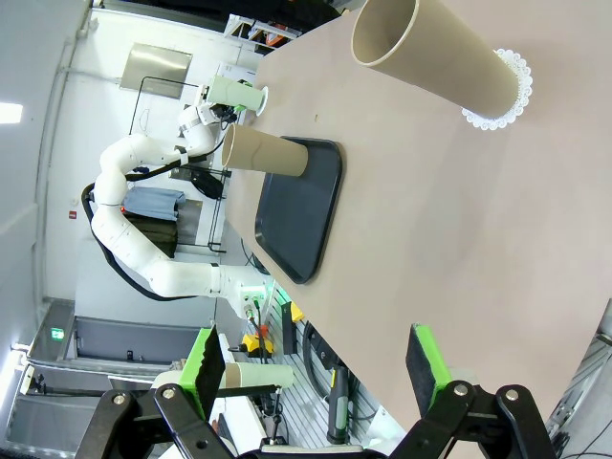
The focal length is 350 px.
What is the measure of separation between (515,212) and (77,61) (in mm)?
4607

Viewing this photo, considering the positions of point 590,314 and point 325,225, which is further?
point 325,225

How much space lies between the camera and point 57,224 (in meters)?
3.507

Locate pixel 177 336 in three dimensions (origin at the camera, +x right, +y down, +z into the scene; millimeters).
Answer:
(-1994, 1468, 4883)

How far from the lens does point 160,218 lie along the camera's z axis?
3.949m

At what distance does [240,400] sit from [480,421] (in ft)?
3.735

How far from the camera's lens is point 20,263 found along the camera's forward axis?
2.926 meters

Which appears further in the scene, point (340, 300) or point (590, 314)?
point (340, 300)

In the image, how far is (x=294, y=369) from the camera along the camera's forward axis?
0.931 meters

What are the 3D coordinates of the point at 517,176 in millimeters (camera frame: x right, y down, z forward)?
(199, -60, 284)

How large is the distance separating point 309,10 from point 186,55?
7.406 feet

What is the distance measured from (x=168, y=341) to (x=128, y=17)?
180.97 inches

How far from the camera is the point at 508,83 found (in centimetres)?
27.0

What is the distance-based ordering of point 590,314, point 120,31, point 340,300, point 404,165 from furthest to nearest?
point 120,31, point 340,300, point 404,165, point 590,314

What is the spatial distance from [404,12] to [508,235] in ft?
0.753

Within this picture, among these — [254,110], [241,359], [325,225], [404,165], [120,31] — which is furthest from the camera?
[120,31]

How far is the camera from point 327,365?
768mm

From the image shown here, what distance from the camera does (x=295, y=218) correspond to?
0.696m

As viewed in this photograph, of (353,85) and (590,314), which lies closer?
(590,314)

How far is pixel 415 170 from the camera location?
0.411 metres

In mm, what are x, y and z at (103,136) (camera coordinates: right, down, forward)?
(-2458, -1243, 3530)

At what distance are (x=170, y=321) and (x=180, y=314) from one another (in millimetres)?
180

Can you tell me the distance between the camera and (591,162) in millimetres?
215
